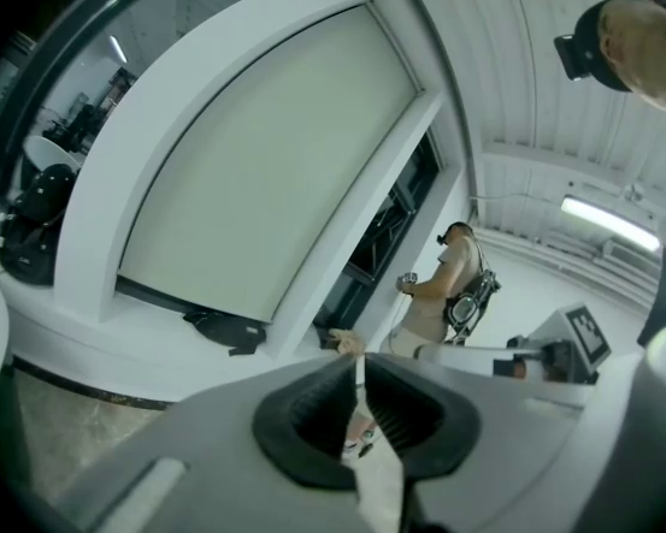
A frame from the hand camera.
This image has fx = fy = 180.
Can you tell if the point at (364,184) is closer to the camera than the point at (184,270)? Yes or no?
No.

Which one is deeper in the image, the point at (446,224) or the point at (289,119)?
point at (446,224)

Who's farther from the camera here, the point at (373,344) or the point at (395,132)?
point at (373,344)

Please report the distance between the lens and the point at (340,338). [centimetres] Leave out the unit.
133

